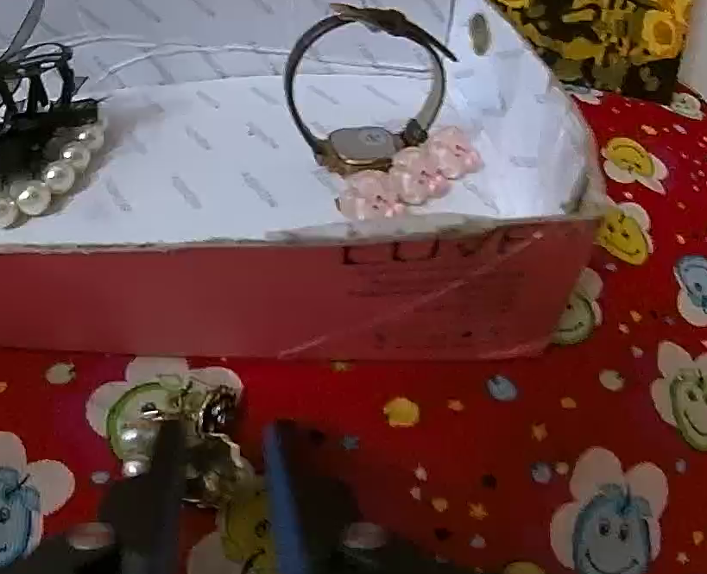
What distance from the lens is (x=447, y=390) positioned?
5.49 inches

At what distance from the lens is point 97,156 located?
0.196 m

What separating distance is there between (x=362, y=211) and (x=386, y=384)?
0.061 meters

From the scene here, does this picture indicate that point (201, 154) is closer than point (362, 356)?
No

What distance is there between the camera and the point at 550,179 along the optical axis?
15.9cm

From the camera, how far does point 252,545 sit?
0.361 feet

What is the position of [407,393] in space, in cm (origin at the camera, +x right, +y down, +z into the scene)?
(1.5, 2.8, 13.8)

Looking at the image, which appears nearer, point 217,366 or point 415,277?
point 415,277

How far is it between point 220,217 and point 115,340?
0.200ft

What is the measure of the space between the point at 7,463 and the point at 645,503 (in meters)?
0.173

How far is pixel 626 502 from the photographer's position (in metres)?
0.121

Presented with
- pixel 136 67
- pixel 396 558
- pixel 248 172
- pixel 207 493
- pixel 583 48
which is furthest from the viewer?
pixel 583 48

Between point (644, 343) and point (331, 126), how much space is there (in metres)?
0.146

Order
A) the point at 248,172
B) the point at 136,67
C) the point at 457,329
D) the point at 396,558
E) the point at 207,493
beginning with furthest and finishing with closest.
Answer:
the point at 136,67 > the point at 248,172 > the point at 457,329 > the point at 207,493 > the point at 396,558

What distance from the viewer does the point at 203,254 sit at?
4.05 inches

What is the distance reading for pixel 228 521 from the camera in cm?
11.3

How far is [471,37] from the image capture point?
0.210m

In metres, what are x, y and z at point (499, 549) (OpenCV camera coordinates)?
(0.038, 0.061, 0.113)

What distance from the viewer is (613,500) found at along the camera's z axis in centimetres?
12.1

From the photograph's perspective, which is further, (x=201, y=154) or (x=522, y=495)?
(x=201, y=154)

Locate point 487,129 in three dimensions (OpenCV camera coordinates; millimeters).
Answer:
(58, -64, 209)

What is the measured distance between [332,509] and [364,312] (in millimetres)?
49

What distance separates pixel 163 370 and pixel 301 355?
38 millimetres
